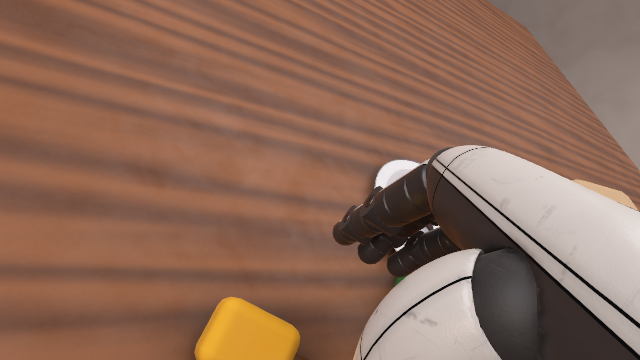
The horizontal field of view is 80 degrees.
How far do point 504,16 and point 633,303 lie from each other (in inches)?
69.79

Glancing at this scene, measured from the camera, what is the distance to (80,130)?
0.272 metres

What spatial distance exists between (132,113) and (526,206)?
0.969 ft

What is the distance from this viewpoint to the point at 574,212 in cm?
9.1

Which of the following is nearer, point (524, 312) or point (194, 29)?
point (524, 312)

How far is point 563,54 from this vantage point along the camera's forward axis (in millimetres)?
3361

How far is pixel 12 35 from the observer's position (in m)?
0.284

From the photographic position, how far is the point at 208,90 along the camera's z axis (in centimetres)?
36.6

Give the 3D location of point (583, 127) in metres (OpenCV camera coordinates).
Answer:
(0.834, -0.166, 1.198)

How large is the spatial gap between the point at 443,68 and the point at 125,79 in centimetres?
63.7

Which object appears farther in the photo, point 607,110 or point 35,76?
point 607,110

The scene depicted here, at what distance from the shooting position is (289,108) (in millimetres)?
421

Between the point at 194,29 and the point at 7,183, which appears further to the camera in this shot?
the point at 194,29

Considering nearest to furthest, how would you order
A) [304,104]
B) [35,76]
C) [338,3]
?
[35,76] → [304,104] → [338,3]

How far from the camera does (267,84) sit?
1.388 feet

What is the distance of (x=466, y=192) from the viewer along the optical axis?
0.127 m

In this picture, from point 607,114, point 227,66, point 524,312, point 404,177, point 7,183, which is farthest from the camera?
point 607,114

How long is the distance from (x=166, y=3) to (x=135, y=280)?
0.306 meters

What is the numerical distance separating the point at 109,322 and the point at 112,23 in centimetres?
26.8

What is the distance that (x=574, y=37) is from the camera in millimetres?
3303

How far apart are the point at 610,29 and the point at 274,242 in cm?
388.8

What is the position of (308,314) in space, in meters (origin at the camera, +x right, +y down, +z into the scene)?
(-0.009, 0.103, 0.291)

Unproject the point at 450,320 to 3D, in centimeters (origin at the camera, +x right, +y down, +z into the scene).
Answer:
(3.2, 3.5, 9.4)
